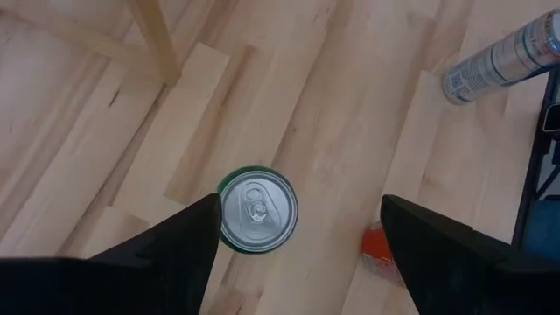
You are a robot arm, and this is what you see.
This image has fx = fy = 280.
(1) Is the end effector's horizontal position to the right of the silver can located at [520, 57]? Format: JSON
Solution: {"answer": false}
(2) To reach the silver can located at [520, 57], which is stationary, would the green Sprite can located at [259, 201] move closer to the camera or farther from the camera? Format: JSON
Solution: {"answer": "farther"}
(3) To put the green Sprite can located at [259, 201] where the silver can located at [520, 57] is, should it go right or left in the photo? Format: JSON
Solution: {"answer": "right"}
(4) In the camera frame, which vertical direction should the end effector take to avoid the silver can located at [520, 57]: down or up? Format: JSON
Solution: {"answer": "down"}
